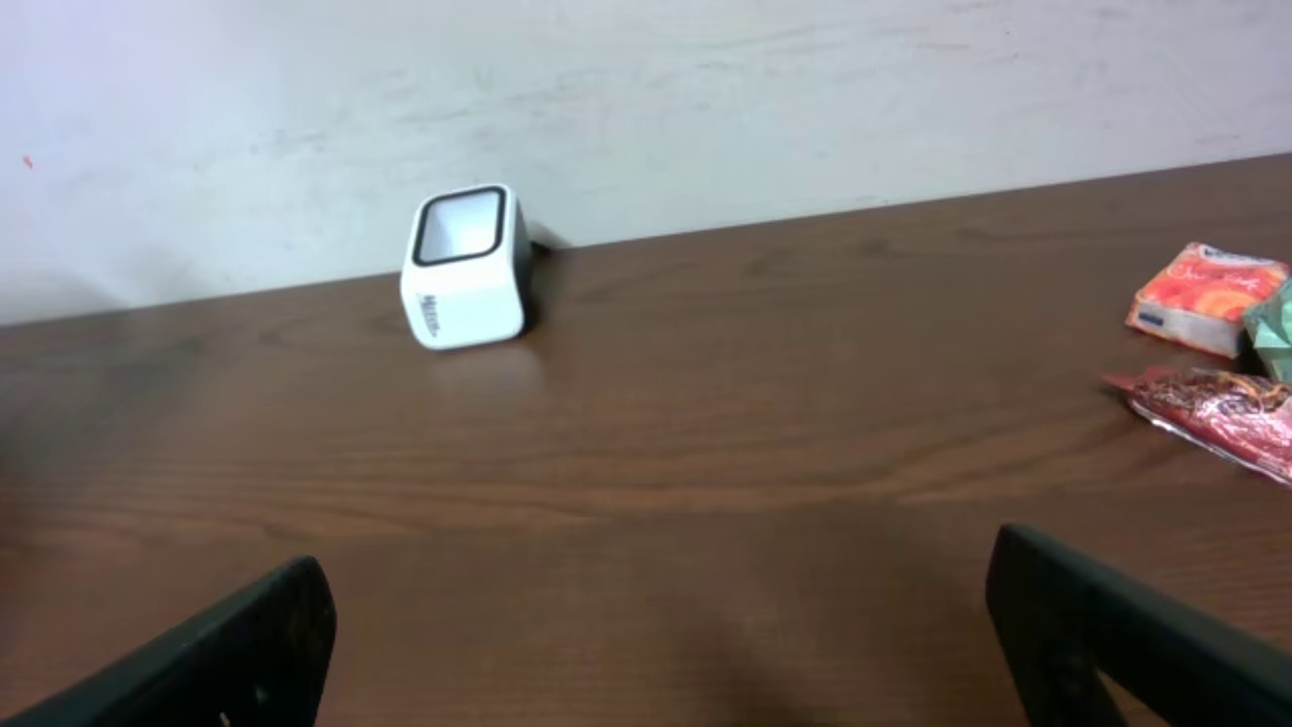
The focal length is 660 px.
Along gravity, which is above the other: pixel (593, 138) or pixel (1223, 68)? Pixel (593, 138).
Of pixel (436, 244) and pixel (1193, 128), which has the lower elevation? Pixel (1193, 128).
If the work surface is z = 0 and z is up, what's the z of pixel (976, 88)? Approximately 0.092 m.
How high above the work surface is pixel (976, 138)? Approximately 0.052 m.
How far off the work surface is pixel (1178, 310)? Approximately 0.023 m.
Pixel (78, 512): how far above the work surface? Approximately 0.000 m.
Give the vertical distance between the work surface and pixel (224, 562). Approximately 0.000 m.
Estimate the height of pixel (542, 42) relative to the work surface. Approximately 0.180 m.
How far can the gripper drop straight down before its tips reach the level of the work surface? Approximately 0.166 m.
